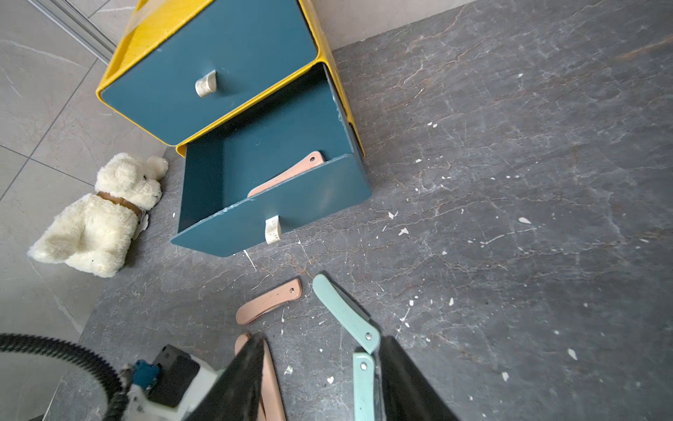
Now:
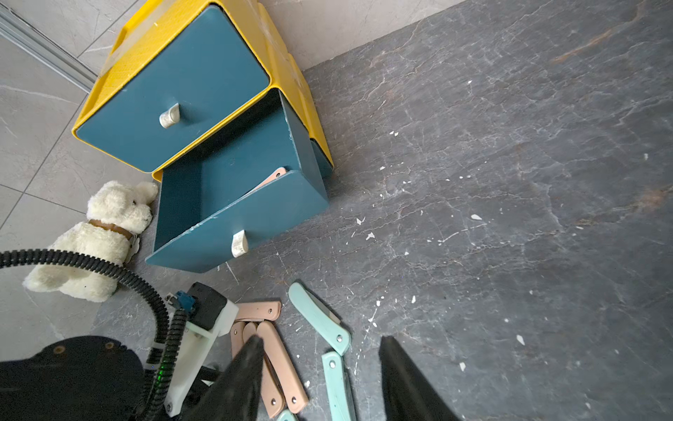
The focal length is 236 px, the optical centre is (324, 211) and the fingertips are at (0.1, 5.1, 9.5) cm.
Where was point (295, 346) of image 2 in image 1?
[318, 340]
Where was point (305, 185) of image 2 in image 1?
[355, 172]
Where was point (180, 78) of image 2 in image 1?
[220, 41]
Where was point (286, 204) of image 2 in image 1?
[329, 191]
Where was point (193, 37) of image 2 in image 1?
out of view
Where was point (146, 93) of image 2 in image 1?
[181, 56]
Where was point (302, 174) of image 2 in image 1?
[355, 160]
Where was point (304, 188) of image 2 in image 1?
[353, 175]
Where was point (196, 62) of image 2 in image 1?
[241, 24]
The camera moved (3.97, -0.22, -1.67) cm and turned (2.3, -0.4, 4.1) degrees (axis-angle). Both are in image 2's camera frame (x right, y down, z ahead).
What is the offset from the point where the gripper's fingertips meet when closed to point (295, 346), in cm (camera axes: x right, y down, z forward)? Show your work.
In image 1: (318, 340)
Lens distortion: small
Corrected for the turn = (318, 340) rotated by (-2.3, 0.4, -4.1) degrees = (329, 353)
Disparity in x = 329 - 295 = 34 px
Pixels from centre = 329 - 324 = 5 px
Depth = (focal length * move right - pixels from centre * move ahead) / disparity = (236 * 3.97 - 5 * (-1.67)) / 34 = (936.92 - (-8.35)) / 34 = 945.27 / 34 = 27.8 cm
Right of the camera ≈ -3.4 cm
Down from the camera ≈ 14.9 cm
Offset = (right, down, depth) - fingertips = (-3.4, 14.9, 27.8) - (0.1, 5.1, 9.5) = (-3.5, 9.8, 18.3) cm
Is that point where the fingertips would close? no
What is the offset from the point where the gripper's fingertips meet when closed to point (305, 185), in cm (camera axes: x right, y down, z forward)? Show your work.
In image 1: (355, 172)
Lens distortion: small
Corrected for the turn = (355, 172) rotated by (-2.3, 0.4, -4.1) degrees = (354, 179)
Disparity in x = 354 - 305 = 49 px
Pixels from centre = 354 - 324 = 30 px
Depth = (focal length * move right - pixels from centre * move ahead) / disparity = (236 * 3.97 - 30 * (-1.67)) / 49 = (936.92 - (-50.1)) / 49 = 987.02 / 49 = 20.1 cm
Right of the camera ≈ -1.6 cm
Down from the camera ≈ -2.0 cm
Offset = (right, down, depth) - fingertips = (-1.6, -2.0, 20.1) - (0.1, 5.1, 9.5) = (-1.7, -7.1, 10.6) cm
Is that point where the fingertips would close? no
